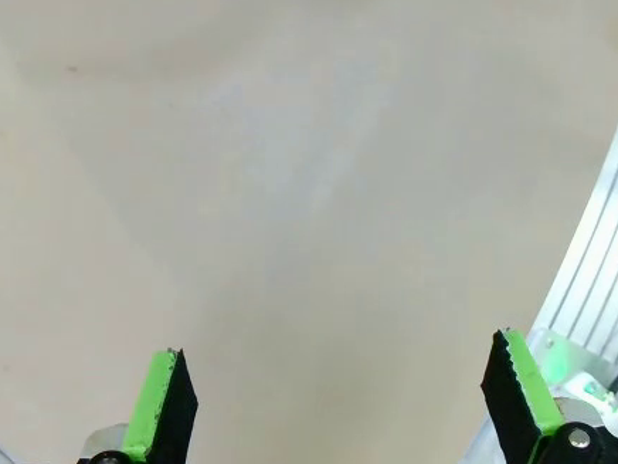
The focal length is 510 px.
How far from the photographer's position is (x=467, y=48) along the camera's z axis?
0.452 metres

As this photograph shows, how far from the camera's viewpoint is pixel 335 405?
0.404 metres

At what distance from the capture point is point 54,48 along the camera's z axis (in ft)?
1.257

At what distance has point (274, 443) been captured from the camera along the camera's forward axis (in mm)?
393

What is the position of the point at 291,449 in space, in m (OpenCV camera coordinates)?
(-0.014, 0.177, 0.395)

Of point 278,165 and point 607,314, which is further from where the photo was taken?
point 607,314

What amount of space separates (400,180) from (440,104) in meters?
0.083

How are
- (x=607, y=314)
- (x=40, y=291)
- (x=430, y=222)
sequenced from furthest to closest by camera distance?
(x=607, y=314) → (x=430, y=222) → (x=40, y=291)

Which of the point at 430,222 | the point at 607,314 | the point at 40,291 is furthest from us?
the point at 607,314

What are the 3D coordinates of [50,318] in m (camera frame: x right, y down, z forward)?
(-0.204, 0.068, 0.367)

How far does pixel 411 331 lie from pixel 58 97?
0.354 meters

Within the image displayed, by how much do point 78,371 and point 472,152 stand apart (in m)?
0.383

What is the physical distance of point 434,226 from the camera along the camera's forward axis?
0.431 metres

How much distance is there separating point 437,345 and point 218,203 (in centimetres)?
21.8

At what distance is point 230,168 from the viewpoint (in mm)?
403

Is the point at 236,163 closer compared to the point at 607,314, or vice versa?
the point at 236,163

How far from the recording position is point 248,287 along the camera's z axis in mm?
399

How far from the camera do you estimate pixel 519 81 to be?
46.0cm

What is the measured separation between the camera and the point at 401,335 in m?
0.419

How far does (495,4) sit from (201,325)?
1.354ft

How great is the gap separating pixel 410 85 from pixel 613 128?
0.786ft

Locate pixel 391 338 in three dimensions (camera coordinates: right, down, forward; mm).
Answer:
(69, 88, 417)

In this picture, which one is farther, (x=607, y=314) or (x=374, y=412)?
(x=607, y=314)
